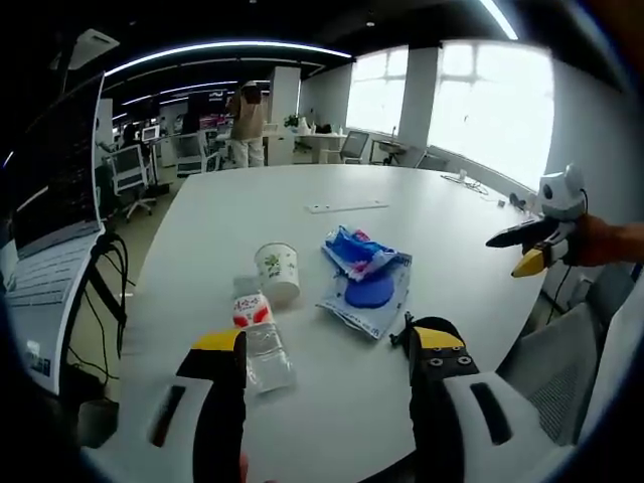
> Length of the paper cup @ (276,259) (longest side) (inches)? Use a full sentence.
Measured along its longest side, the paper cup @ (276,259) is about 3.8 in.
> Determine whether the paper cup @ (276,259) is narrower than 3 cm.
no
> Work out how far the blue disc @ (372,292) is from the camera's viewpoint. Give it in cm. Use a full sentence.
In camera coordinates, the blue disc @ (372,292) has a depth of 33.9 cm.
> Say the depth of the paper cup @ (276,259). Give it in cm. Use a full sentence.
Looking through the camera, the paper cup @ (276,259) is about 31.2 cm away.
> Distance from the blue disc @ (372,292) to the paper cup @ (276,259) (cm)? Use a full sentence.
A straight line from the paper cup @ (276,259) to the blue disc @ (372,292) would be 16.5 cm long.
